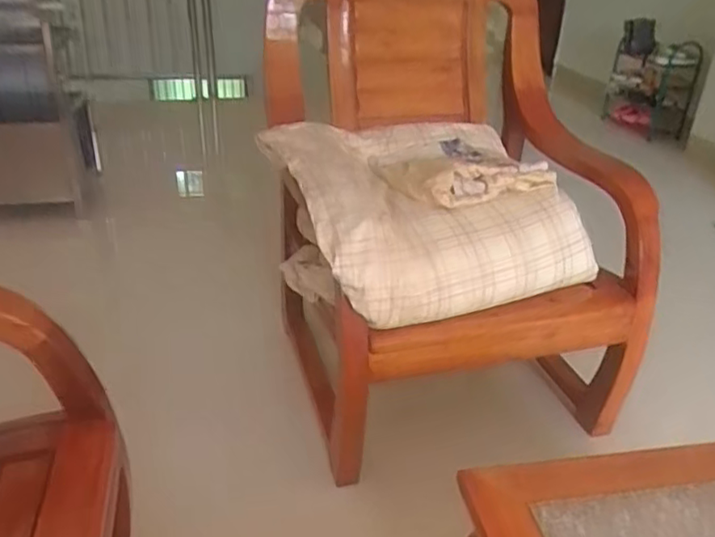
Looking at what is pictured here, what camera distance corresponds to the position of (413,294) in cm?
100.8

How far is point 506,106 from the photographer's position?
57.01 inches

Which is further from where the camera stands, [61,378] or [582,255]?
[582,255]

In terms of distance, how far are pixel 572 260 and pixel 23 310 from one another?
2.875 feet

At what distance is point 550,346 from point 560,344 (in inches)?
0.75

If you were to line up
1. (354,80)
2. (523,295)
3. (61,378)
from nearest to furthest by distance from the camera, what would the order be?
(61,378) → (523,295) → (354,80)

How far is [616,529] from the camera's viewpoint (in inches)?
25.83

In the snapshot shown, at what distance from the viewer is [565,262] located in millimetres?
1118

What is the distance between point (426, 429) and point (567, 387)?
0.311 meters

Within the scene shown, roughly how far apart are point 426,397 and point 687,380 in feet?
4.277

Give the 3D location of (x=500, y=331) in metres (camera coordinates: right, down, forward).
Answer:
(0.252, 0.112, 1.112)

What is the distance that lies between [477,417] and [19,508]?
89.7 centimetres

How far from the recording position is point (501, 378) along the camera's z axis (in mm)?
1351

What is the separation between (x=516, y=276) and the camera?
1.083 meters

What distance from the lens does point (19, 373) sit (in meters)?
0.852

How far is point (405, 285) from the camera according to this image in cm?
99.6

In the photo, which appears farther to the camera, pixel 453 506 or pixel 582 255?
pixel 453 506

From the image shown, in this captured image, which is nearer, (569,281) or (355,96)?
(569,281)

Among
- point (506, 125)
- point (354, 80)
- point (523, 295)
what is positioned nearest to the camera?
point (523, 295)

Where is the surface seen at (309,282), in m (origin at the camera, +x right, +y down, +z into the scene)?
(-0.089, 0.026, 1.184)

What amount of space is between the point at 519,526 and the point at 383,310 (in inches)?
17.09

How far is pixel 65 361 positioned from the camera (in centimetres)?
85.1

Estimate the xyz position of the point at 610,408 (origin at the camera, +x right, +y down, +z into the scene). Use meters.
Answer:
(0.522, 0.288, 1.305)
